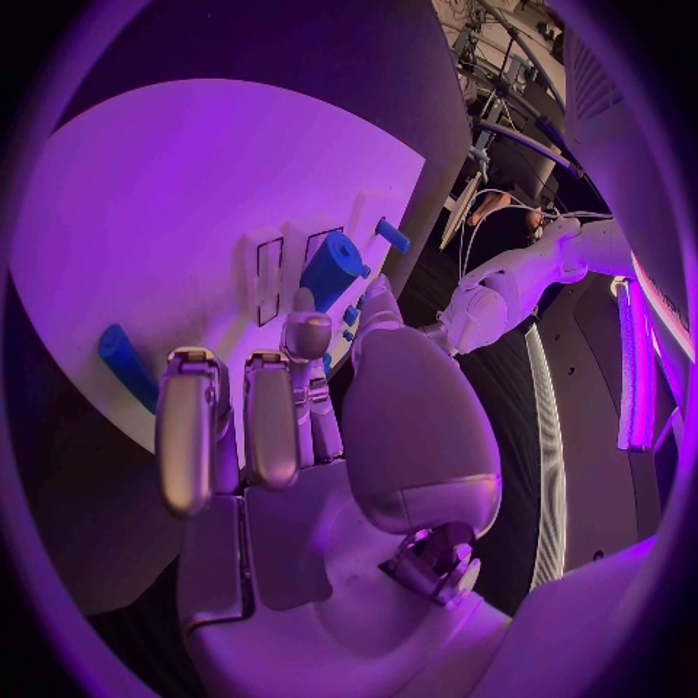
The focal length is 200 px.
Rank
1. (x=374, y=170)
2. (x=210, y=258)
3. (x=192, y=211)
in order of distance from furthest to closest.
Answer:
(x=374, y=170)
(x=210, y=258)
(x=192, y=211)

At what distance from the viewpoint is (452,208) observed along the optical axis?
126.8cm

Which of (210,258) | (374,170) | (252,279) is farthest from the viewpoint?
(374,170)

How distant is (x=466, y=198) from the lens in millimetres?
1156

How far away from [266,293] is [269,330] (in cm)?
4.9

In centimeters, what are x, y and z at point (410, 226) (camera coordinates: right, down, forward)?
(14.5, -21.3, 37.7)

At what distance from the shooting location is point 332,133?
99mm

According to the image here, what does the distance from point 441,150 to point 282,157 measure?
34.7 centimetres

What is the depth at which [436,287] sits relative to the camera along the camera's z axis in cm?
168.0

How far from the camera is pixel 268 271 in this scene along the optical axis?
114 mm

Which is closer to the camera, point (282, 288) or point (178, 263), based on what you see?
point (178, 263)

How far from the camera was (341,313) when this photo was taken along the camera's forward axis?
294 millimetres

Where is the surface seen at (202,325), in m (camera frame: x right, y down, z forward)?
(-0.088, -0.012, 0.103)

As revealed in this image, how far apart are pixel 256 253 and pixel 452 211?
172.8 centimetres

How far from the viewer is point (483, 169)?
86.8 cm

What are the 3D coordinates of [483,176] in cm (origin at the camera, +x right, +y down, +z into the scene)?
(97.1, -96.0, 94.7)

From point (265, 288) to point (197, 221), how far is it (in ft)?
0.189

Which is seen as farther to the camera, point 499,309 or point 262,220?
point 499,309

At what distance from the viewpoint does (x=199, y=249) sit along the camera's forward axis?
0.256 ft

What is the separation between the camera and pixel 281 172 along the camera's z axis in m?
0.092

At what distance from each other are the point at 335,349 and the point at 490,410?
1.371 m

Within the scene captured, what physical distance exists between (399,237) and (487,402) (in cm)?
144.3

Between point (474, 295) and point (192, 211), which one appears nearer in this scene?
point (192, 211)
